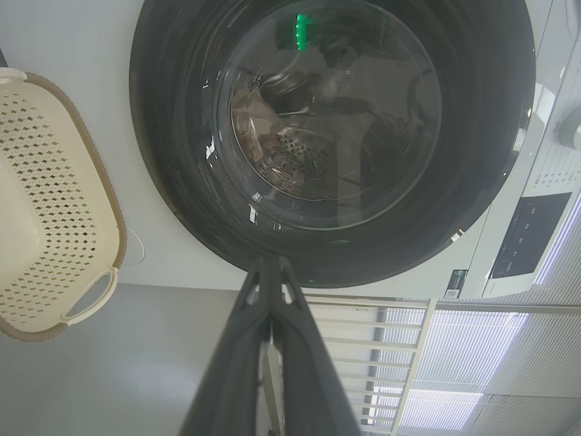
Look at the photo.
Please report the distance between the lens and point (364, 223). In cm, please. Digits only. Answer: 43.1
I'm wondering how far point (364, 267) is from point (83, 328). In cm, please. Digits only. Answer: 52.2
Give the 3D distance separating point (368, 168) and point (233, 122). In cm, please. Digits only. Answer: 20.2
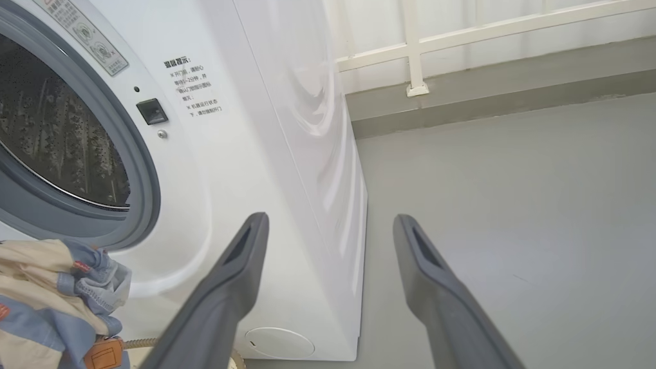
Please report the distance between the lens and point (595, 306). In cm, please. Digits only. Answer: 46.1
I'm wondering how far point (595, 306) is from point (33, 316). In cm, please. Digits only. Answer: 65.9
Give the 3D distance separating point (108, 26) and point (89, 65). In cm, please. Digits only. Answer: 4.9
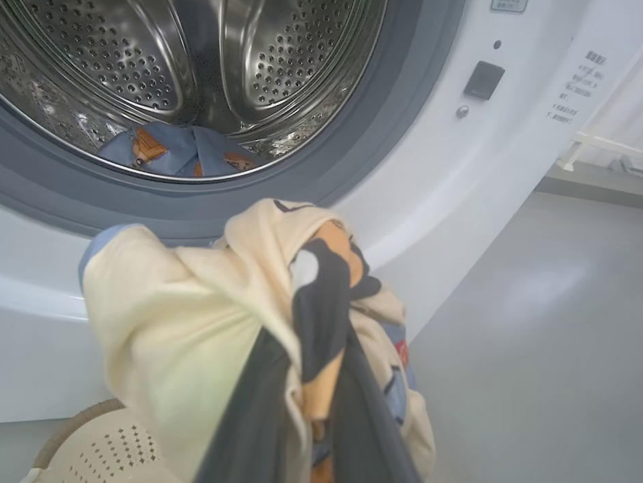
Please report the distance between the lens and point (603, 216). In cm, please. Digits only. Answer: 124.6
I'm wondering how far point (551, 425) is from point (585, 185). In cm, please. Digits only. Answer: 108.2
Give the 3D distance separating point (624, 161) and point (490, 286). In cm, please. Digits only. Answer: 110.4
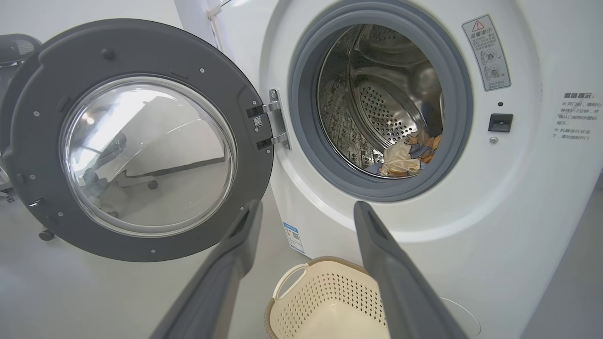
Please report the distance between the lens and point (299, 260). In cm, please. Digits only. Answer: 72.2
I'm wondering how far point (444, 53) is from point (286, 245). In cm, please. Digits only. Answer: 69.5
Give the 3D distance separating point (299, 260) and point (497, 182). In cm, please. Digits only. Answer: 57.1
